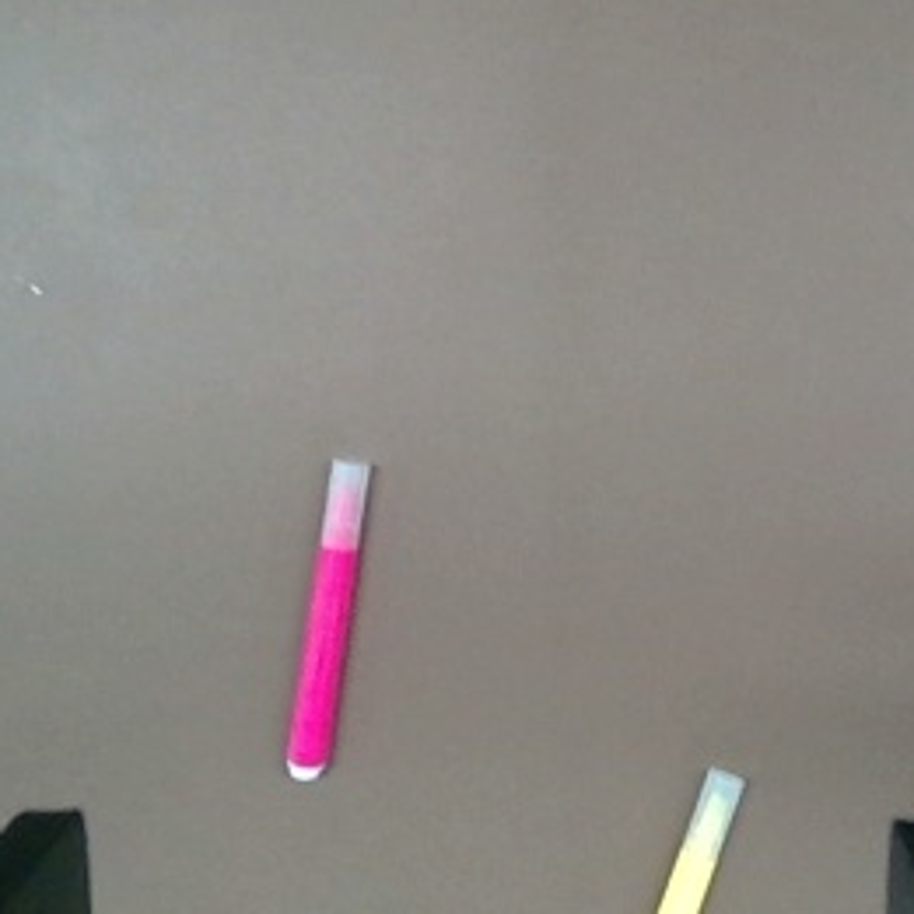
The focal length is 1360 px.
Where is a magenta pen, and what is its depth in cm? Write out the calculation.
Location: (316, 712)
Edges: (305, 780), (352, 465)
Size in the image = √((352 - 305)² + (780 - 465)²) = 318 px
Physical size ≈ 13.3 cm
Distance from the camera = focal length × physical size / size in the image = 1360 × 13.3 / 318 = 56.9 cm
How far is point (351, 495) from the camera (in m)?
0.562
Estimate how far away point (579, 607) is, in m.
0.564
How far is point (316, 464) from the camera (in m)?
0.564
